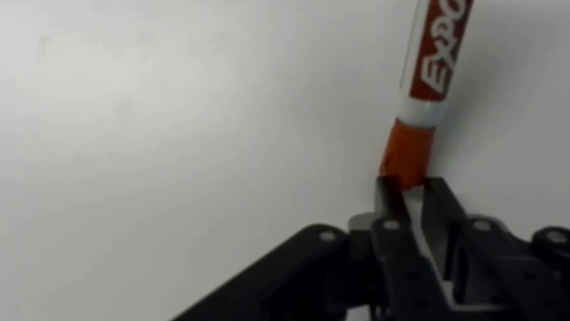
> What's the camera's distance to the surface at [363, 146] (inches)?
That's 7.2 inches.
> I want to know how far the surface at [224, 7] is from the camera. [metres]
The camera is 0.193 metres from the surface at [224, 7].
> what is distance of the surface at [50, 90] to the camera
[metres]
It's roughly 0.192 metres from the lens.
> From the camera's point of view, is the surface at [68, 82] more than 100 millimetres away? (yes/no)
Yes.
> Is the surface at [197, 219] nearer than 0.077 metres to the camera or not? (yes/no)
No.
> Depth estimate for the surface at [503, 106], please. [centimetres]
Approximately 18.2 centimetres.
